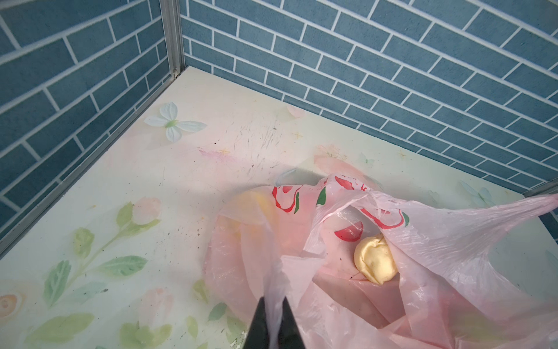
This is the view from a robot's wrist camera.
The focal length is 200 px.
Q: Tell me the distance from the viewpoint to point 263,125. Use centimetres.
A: 49.1
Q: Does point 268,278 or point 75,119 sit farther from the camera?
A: point 75,119
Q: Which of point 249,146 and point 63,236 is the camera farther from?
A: point 249,146
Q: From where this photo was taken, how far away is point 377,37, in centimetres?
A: 44.5
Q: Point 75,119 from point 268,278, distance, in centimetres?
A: 44.2
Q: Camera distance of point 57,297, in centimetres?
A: 22.9
